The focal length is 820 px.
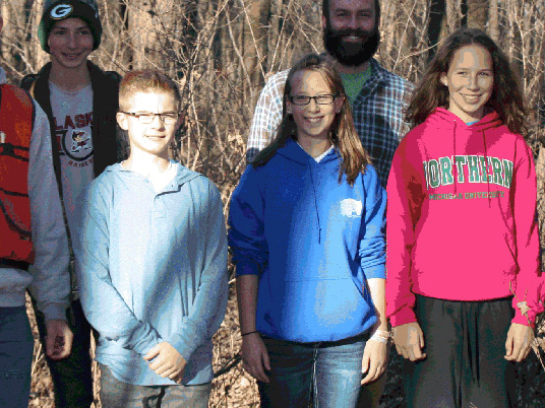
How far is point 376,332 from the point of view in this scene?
3.30 meters

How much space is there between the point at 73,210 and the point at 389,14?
465 cm

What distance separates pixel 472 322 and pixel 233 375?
2.80 meters

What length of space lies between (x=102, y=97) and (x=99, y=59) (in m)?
3.12

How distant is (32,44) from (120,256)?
4.63 m

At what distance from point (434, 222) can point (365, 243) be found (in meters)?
0.30

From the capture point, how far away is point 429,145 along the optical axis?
11.2 ft

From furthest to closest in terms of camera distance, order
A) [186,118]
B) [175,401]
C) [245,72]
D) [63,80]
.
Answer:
[245,72]
[186,118]
[63,80]
[175,401]

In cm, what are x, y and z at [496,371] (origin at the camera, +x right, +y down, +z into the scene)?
(91, 69, 328)

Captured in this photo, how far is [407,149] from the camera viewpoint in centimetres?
343

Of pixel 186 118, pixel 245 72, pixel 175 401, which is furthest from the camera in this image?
pixel 245 72

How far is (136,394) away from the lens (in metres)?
3.12

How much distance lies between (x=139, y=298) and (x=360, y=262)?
0.91 m

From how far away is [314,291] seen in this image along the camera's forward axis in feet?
10.7

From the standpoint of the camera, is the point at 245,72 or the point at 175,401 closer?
the point at 175,401

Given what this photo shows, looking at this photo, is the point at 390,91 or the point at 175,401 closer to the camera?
the point at 175,401

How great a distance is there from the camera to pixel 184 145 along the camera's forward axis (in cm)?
551

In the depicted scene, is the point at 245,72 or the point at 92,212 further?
the point at 245,72

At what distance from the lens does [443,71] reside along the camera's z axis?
11.8 feet

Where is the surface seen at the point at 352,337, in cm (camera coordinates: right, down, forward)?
(32, 53, 325)

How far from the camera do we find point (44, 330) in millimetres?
3520

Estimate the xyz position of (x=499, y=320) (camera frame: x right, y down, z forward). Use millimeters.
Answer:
(926, 476, 3275)

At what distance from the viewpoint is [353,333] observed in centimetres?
323
